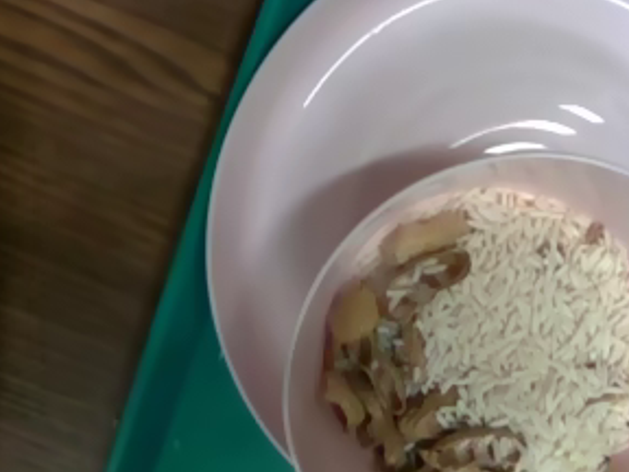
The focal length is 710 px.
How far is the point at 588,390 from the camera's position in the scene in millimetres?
199

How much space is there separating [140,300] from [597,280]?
5.42 inches

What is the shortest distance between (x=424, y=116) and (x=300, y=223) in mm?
48

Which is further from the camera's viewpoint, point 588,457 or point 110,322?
point 110,322

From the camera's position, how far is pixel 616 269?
202 mm

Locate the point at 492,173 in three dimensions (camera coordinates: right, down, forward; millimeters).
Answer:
(48, -17, 190)

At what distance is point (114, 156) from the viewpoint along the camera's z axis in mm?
217

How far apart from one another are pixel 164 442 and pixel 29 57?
4.95 inches

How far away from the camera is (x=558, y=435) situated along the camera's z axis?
0.198m

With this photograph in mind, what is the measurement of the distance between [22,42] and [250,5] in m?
0.068

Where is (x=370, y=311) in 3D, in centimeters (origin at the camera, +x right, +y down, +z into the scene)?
(1.6, 2.1, 20.1)

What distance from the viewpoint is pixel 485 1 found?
0.657 feet

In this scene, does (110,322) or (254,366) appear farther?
(110,322)

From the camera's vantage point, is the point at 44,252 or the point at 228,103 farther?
the point at 44,252

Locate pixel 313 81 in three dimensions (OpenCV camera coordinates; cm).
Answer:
(0.0, -4.3, 20.0)

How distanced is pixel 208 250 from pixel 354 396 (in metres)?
0.059

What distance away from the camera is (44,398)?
0.228 m

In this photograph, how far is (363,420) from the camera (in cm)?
20.8

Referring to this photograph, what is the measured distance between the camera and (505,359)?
19.8 centimetres

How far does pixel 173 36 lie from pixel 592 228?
0.443 ft

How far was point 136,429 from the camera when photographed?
0.709 ft
